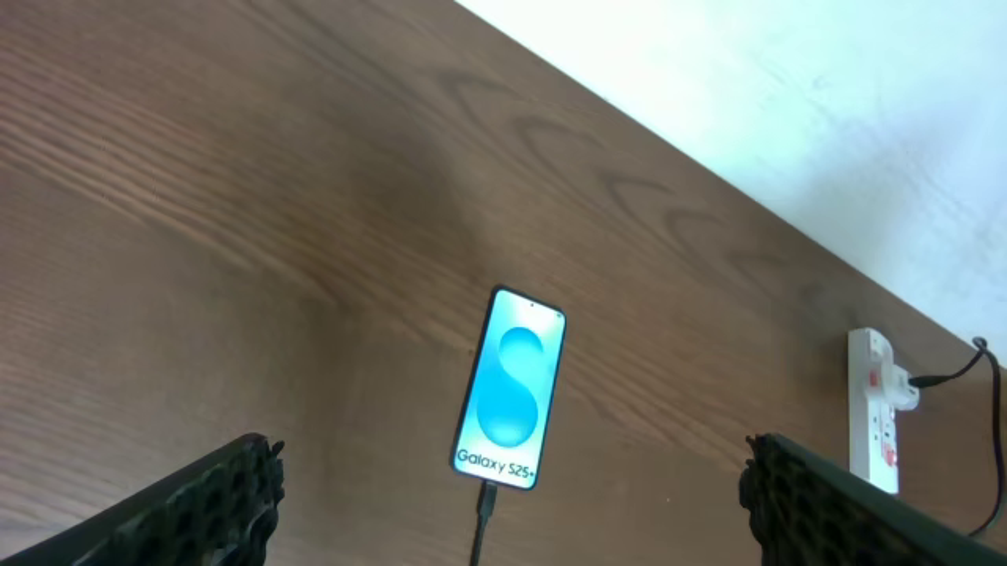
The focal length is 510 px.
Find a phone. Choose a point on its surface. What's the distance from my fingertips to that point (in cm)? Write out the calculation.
Where the fingertips would meet: at (502, 464), depth ~ 9.5 cm
Phone: at (515, 368), depth ~ 43.1 cm
Forward = object depth - fingertip depth = 43.1 - 9.5 = 33.6 cm
Right of the fingertips ~ 0.8 cm
Down from the fingertips ~ 3.8 cm
Straight-line distance = sqrt(forward**2 + right**2 + down**2) = sqrt(33.6**2 + 0.8**2 + 3.8**2) = 33.8 cm
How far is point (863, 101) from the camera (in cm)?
51.5
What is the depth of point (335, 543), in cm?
34.4
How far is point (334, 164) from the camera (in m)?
0.418
